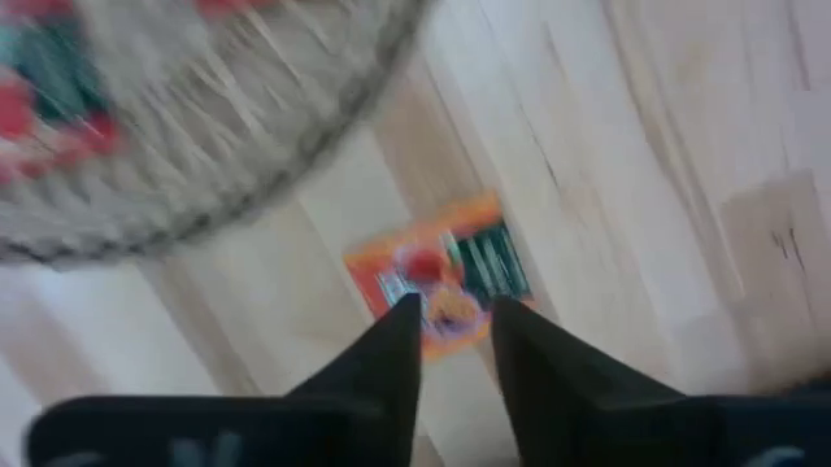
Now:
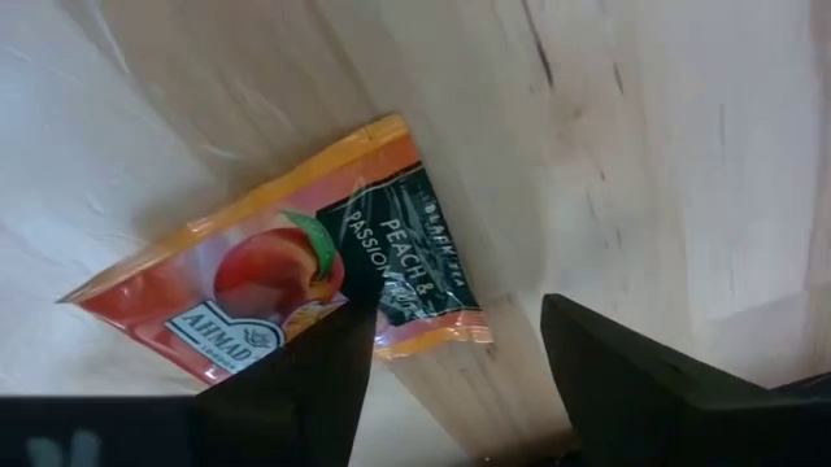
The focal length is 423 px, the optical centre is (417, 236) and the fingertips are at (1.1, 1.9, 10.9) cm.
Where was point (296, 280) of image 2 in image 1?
[439, 268]
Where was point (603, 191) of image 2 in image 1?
[587, 235]
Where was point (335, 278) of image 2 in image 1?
[459, 273]
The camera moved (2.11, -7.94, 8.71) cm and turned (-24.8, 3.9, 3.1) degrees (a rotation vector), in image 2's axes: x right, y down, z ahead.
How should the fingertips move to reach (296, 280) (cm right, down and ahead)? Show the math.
In image 1: (439, 268)
Lens distortion: small
Corrected for the turn = (439, 268) rotated by (24.8, -3.9, -3.1) degrees = (407, 78)
Parallax in y = 78 - 280 = -202 px
Pixels from centre = 78 - 236 = -158 px
Depth = (focal length * move down - pixels from centre * move ahead) / parallax = (423 * (-7.94) - (-158) * 8.71) / (-202) = (-3358.62 - (-1376.18)) / (-202) = -1982.44 / (-202) = 9.8 cm
Right of the camera = (x - centre x) * depth / focal length = (296 - 417) * 9.8 / 423 = -2.8 cm
Down from the camera = (y - centre y) * depth / focal length = (280 - 236) * 9.8 / 423 = 1.0 cm
From the fingertips = (right, down, depth) - fingertips = (-2.8, 1.0, 9.8) - (1.1, 1.9, 10.9) = (-3.9, -0.9, -1.1) cm
Would closing now pinch that exact spot? maybe
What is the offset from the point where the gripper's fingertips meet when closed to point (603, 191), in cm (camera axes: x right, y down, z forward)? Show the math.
In image 1: (587, 235)
Lens distortion: small
Corrected for the turn = (587, 235) rotated by (24.8, -3.9, -3.1) degrees = (564, 32)
Parallax in y = 32 - 191 = -159 px
Pixels from centre = 32 - 236 = -204 px
Depth = (focal length * move down - pixels from centre * move ahead) / parallax = (423 * (-7.94) - (-204) * 8.71) / (-159) = (-3358.62 - (-1776.84)) / (-159) = -1581.78 / (-159) = 9.9 cm
Right of the camera = (x - centre x) * depth / focal length = (603 - 417) * 9.9 / 423 = 4.4 cm
Down from the camera = (y - centre y) * depth / focal length = (191 - 236) * 9.9 / 423 = -1.1 cm
From the fingertips = (right, down, depth) - fingertips = (4.4, -1.1, 9.9) - (1.1, 1.9, 10.9) = (3.3, -3.0, -1.0) cm
Would closing now pinch that exact spot? no
